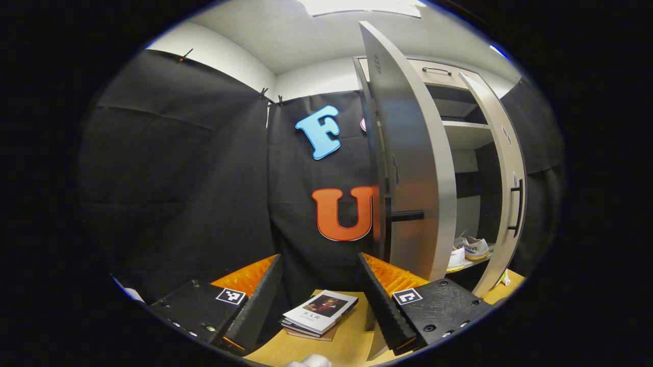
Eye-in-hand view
How much more distant from the viewpoint is the spot at <318, 148> than the spot at <336, 298>?
Answer:
30.8 cm
what is distance of the spot at <349, 84> to the camera
Answer:
111.6 cm
the spot at <238, 141> vs the spot at <298, 188>, which is further away
Answer:
The spot at <298, 188>
How much more depth does the spot at <251, 130> have than the spot at <221, 273>?
Answer:
25.4 cm
Taking depth into account, what's the distance between the spot at <251, 130> and the spot at <238, 141>?
Answer:
11.9 cm
